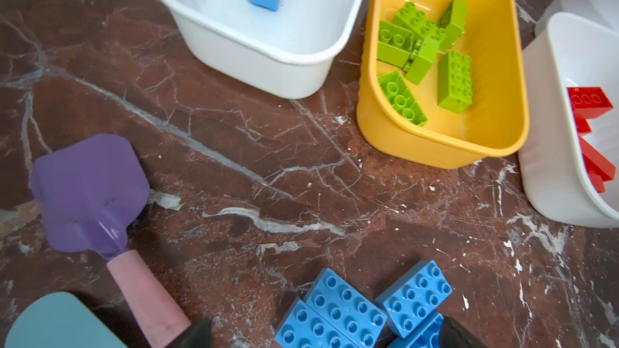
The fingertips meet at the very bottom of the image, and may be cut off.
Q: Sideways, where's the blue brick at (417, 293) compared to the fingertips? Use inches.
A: 3.3in to the right
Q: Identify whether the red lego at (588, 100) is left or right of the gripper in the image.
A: right
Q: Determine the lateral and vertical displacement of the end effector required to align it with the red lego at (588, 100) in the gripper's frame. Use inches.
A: 12.9in to the right; 2.6in up
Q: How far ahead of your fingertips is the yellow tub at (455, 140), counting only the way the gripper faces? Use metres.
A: ~0.129m
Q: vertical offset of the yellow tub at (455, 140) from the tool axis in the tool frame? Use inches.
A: 1.8in up
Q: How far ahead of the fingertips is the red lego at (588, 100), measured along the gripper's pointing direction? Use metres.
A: ~0.236m
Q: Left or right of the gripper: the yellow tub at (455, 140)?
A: right
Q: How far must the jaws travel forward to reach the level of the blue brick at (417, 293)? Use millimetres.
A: ~84mm
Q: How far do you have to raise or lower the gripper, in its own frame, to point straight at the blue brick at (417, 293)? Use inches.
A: 2.8in down
